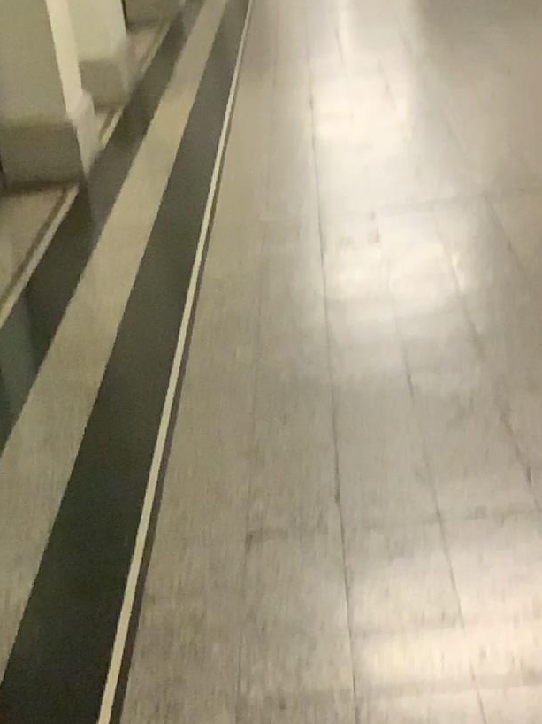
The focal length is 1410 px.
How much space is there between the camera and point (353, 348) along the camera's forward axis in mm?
4087

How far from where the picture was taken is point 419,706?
2.39 m

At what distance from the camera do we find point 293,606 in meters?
2.74

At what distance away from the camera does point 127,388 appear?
400 cm

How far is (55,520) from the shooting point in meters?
3.24

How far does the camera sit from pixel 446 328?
4156mm
